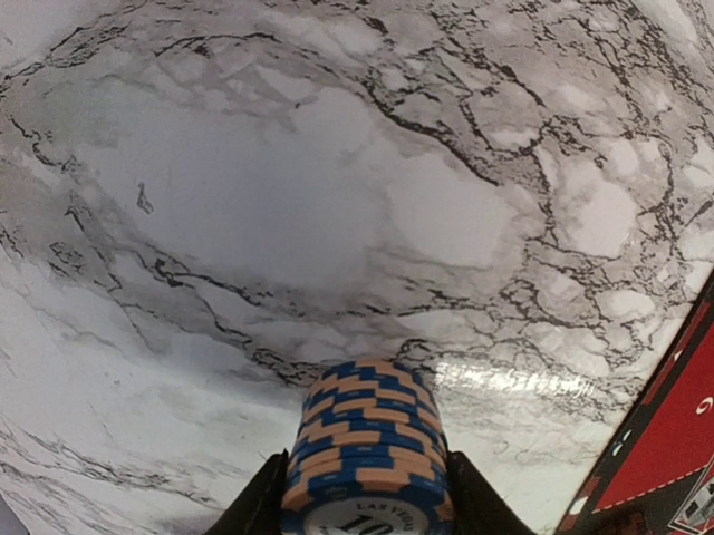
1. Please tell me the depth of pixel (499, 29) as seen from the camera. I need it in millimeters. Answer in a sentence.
The camera is separated from pixel (499, 29) by 70 millimeters.
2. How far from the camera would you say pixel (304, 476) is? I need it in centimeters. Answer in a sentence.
Pixel (304, 476) has a depth from the camera of 7.0 centimeters.
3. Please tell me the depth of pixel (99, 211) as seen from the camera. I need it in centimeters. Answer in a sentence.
The range from the camera to pixel (99, 211) is 8.4 centimeters.
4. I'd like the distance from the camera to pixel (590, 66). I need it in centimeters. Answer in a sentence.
Pixel (590, 66) sits 7.3 centimeters from the camera.
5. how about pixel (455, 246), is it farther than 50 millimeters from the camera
yes
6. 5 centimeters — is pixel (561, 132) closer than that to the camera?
no
